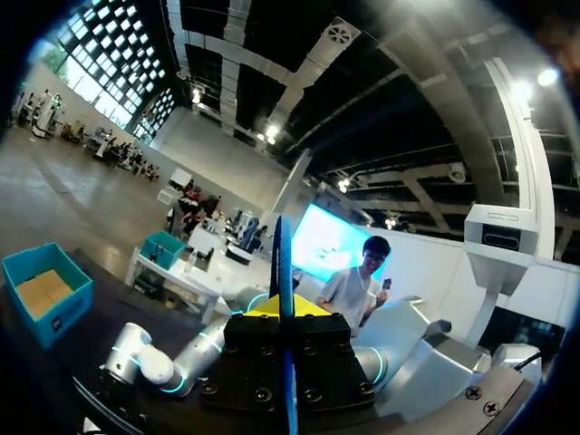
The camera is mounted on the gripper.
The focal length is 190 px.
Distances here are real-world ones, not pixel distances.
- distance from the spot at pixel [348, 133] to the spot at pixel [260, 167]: 376.6 cm
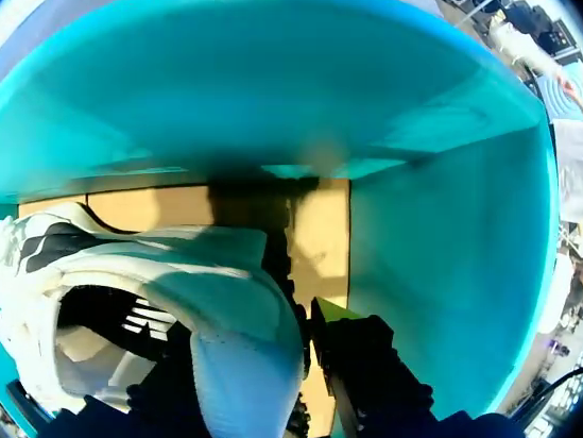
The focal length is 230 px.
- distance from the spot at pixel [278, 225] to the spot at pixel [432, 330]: 11.1 cm
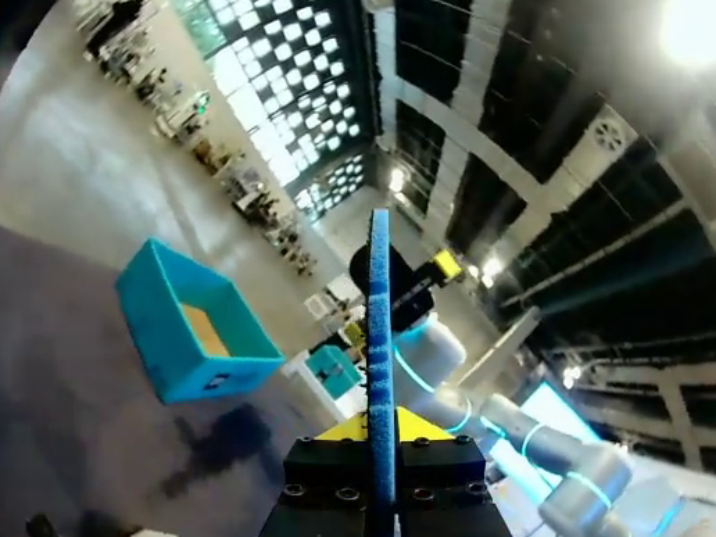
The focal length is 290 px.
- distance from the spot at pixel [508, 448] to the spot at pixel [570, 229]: 504.1 cm
